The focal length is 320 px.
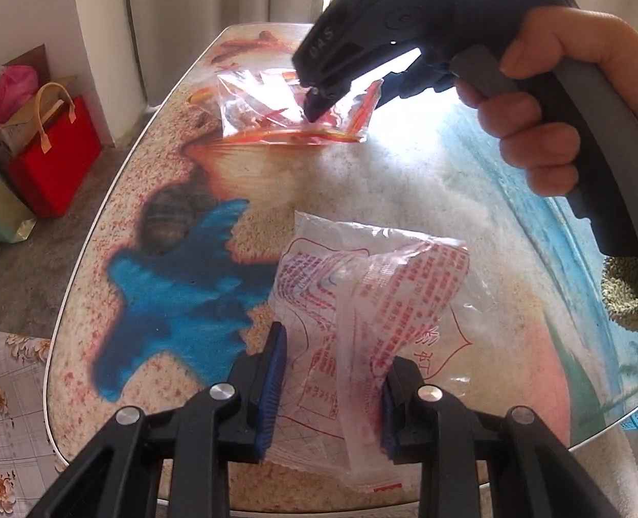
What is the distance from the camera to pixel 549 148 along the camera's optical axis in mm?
77

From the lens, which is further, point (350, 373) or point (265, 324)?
point (265, 324)

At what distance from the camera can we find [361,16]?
8.3 cm

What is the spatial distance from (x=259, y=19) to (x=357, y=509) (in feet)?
3.789

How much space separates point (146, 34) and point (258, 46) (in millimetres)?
926

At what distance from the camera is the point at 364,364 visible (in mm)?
88

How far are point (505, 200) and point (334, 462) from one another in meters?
0.203

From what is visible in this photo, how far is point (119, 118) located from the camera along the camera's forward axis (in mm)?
913

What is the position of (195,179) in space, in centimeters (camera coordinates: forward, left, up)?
(18.3, 7.8, 5.0)

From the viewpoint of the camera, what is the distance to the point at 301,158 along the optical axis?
0.656ft

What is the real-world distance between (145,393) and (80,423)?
42 millimetres

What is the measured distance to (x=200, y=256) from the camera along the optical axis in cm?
15.3

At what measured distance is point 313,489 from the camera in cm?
9.9

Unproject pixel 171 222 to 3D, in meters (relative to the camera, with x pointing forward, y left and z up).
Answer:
(0.163, 0.084, 0.020)

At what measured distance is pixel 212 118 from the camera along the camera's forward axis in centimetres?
22.4

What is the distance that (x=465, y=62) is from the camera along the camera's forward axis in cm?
9.2

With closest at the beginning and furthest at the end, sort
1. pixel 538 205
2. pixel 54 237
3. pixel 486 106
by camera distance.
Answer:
pixel 486 106, pixel 538 205, pixel 54 237

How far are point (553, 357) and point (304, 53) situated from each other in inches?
7.99

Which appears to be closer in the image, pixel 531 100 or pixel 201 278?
pixel 531 100

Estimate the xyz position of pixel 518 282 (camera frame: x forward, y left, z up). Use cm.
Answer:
(15.9, -11.8, -1.4)

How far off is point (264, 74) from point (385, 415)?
0.302 meters

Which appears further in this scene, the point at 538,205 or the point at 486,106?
the point at 538,205

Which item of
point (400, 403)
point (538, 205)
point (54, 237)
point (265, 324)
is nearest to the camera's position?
point (400, 403)
